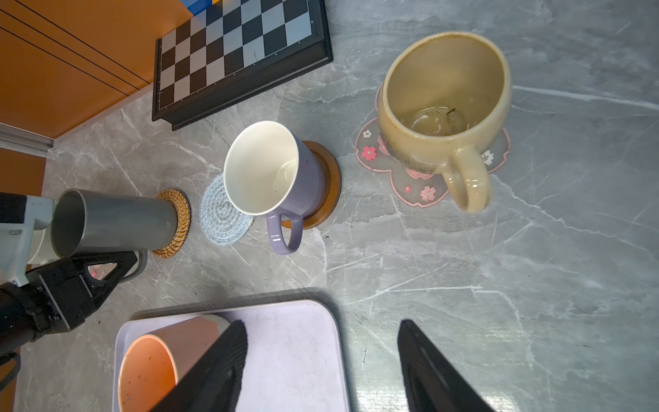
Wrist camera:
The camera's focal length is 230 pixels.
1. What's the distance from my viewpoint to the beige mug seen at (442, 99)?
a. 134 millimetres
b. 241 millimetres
b.
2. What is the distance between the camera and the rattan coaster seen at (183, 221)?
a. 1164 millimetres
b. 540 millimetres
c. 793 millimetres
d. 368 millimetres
d.
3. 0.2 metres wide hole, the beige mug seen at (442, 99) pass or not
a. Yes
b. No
a.
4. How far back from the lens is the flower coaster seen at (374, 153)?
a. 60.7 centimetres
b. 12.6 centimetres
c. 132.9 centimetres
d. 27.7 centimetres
d.
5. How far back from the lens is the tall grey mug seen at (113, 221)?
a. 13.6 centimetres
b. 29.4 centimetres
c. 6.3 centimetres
b.
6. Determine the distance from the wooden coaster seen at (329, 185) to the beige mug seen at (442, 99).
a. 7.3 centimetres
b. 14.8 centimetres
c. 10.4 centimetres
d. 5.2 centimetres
b.
